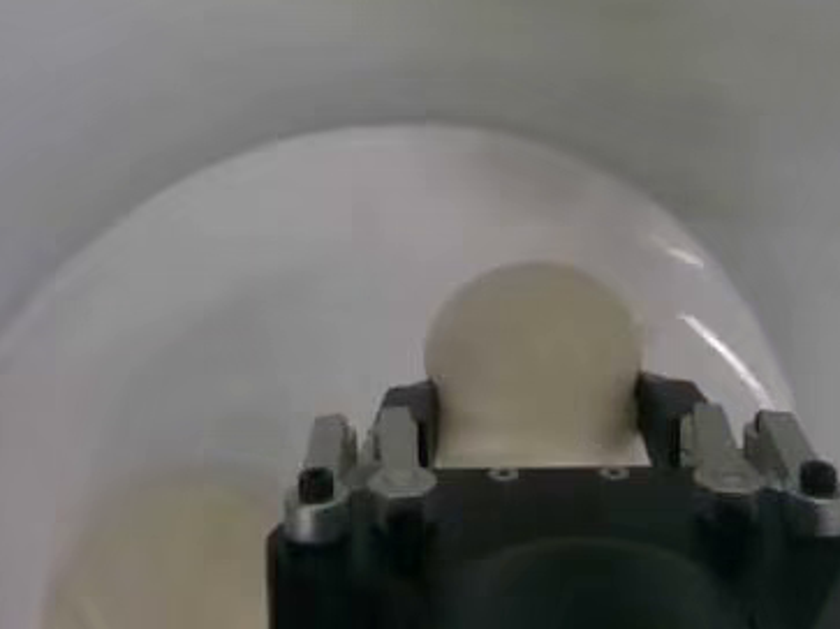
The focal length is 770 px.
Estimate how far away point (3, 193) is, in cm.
24.3
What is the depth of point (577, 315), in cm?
22.9
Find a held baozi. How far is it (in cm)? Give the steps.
Position in the image: (531, 357)
Opposite edges: (426, 364), (642, 364)
Size in the image = 642 - 426 = 216 px
Actual size ≈ 6.5 cm
Distance from the camera = focal length * actual size / size in the image = 770 * 6.5 / 216 = 23.2 cm
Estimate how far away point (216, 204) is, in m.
0.25
